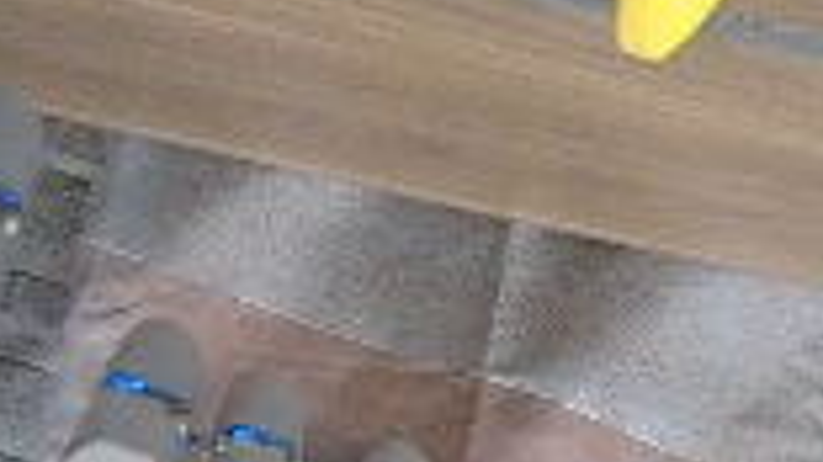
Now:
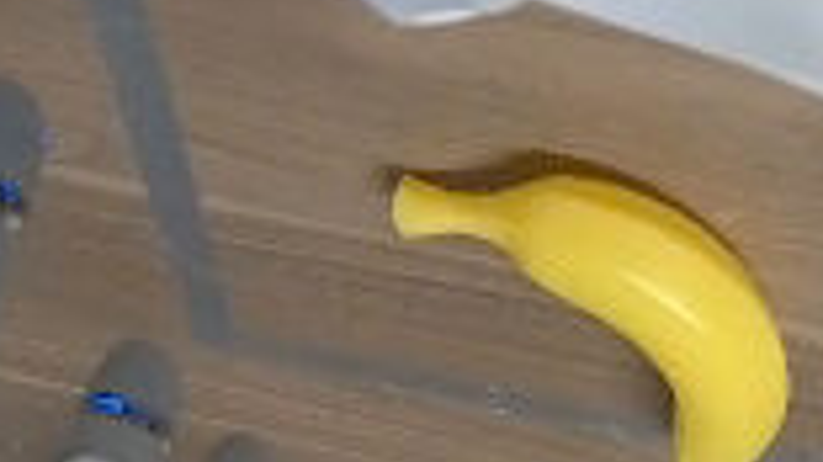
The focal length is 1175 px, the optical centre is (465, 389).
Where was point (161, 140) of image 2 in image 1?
out of view
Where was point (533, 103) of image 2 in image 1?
out of view
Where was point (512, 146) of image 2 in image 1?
out of view
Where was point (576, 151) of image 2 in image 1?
out of view
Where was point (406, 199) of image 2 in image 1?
out of view
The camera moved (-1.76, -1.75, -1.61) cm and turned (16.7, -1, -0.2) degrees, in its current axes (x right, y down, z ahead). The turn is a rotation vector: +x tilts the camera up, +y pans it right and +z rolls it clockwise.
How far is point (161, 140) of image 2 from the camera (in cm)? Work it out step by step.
In image 1: out of view, so can't triangulate
Depth by eye ≈ 35.4 cm
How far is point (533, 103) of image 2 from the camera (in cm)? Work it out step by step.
In image 1: out of view, so can't triangulate
Depth by eye ≈ 30.7 cm
